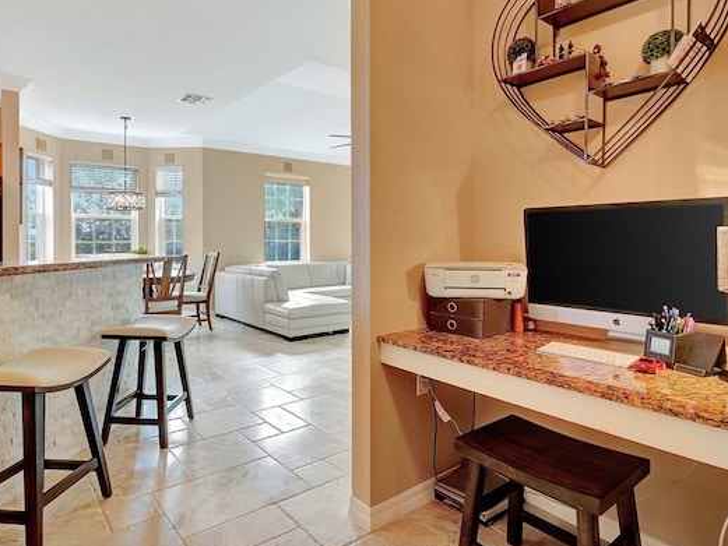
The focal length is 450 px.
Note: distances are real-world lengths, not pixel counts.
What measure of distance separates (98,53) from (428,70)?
3130mm

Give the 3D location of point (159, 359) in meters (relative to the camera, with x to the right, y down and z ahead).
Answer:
(-1.17, 0.49, 2.55)

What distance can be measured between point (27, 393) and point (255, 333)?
4.30m

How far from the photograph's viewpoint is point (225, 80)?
4341 millimetres

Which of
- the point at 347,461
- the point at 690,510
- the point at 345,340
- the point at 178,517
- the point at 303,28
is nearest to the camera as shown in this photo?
the point at 690,510

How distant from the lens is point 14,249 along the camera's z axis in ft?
15.0

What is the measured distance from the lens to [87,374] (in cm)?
178

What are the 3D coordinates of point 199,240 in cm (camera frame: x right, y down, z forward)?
(-253, -49, 682)

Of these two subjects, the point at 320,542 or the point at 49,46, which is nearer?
the point at 320,542

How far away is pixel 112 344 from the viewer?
114 inches

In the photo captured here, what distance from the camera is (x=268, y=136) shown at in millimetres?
6827

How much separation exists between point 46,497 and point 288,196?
21.7ft

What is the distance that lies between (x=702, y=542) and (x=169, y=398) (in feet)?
8.97

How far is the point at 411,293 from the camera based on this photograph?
79.3 inches

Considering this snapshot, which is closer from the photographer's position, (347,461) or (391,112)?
(391,112)

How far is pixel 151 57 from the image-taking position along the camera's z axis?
12.4 ft

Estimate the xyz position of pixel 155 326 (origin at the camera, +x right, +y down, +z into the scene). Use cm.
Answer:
(-127, 32, 271)

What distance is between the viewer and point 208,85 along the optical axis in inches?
177

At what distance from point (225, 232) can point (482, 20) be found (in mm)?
5629

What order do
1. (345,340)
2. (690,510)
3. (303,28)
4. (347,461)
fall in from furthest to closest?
1. (345,340)
2. (303,28)
3. (347,461)
4. (690,510)

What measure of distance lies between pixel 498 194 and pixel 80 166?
6.42 metres

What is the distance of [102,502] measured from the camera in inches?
79.4
